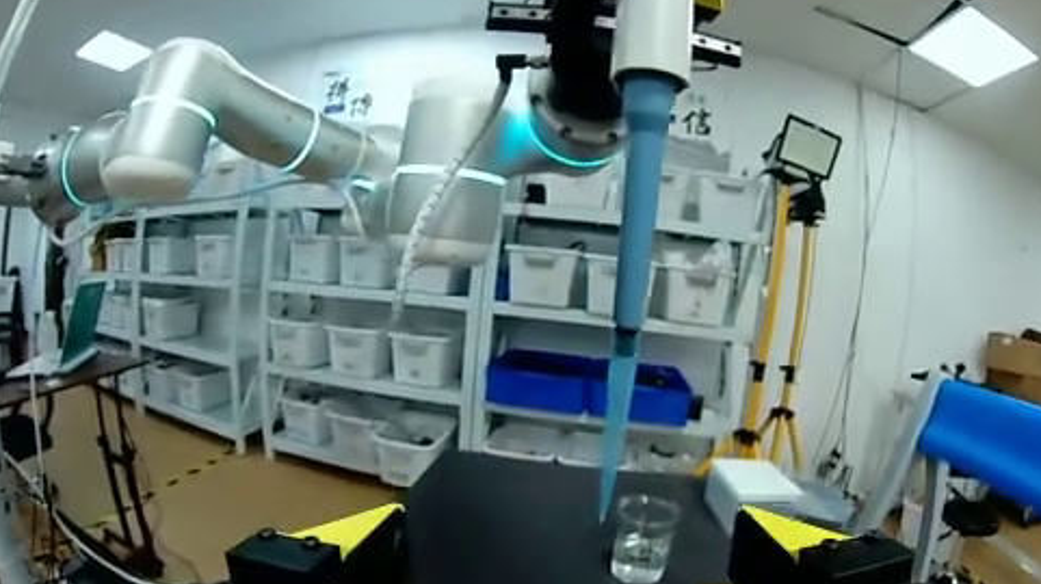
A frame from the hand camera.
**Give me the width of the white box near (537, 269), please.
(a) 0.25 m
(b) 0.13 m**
a

